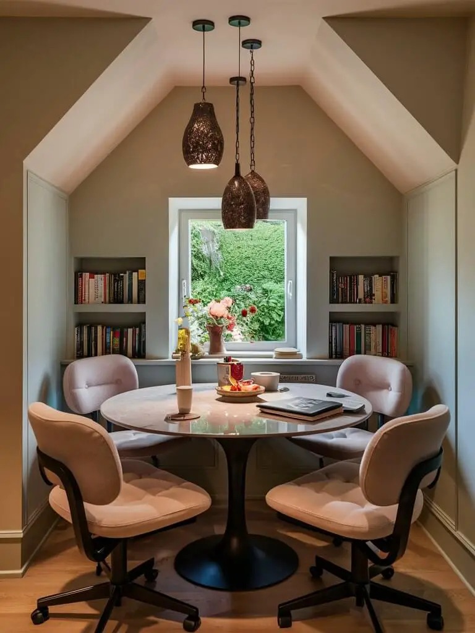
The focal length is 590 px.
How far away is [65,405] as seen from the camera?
3482mm

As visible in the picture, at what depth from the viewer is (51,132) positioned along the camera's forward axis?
2822 mm

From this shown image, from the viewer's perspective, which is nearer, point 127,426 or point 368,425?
point 127,426

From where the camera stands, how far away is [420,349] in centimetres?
335

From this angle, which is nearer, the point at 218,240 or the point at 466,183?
the point at 466,183

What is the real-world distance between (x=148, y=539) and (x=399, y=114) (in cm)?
252

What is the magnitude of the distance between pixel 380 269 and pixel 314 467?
133cm

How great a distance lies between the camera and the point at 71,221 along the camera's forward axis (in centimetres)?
363

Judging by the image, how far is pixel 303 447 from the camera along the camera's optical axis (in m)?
2.97

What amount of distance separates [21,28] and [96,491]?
2.17 metres

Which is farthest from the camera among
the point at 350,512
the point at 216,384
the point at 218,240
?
the point at 218,240

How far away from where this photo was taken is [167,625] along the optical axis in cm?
232

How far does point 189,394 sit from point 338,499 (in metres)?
0.71

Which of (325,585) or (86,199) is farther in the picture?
(86,199)

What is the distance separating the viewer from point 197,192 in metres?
3.64

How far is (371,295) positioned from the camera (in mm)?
3746

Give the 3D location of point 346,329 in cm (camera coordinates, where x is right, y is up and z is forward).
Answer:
(68, -8, 371)

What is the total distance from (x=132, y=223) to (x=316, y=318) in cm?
128

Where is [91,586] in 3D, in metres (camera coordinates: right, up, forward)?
(-0.61, -1.12, 2.45)

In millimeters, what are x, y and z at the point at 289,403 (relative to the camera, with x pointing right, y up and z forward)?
(221, -375, 2533)

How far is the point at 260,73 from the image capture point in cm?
346

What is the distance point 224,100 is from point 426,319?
180 cm

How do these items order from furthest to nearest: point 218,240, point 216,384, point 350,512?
point 218,240 → point 216,384 → point 350,512
